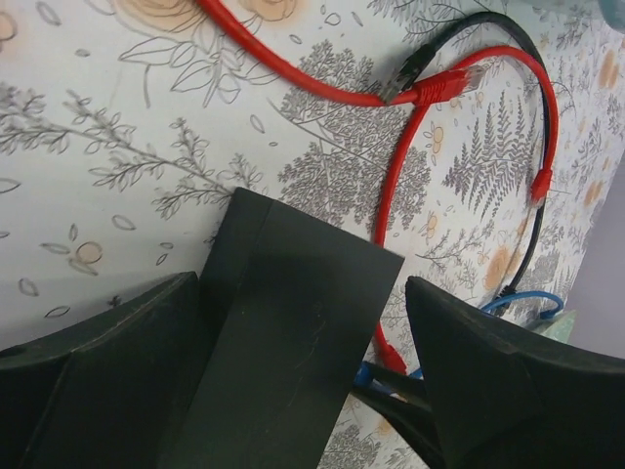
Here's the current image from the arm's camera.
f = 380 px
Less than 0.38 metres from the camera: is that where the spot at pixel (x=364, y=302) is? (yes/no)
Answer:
yes
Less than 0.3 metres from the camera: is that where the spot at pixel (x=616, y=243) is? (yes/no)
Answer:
no
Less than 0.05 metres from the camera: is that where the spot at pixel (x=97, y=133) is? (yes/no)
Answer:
no
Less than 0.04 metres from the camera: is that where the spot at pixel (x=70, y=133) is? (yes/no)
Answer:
no
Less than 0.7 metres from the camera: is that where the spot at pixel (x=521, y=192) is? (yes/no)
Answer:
yes
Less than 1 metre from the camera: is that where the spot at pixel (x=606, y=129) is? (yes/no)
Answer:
yes
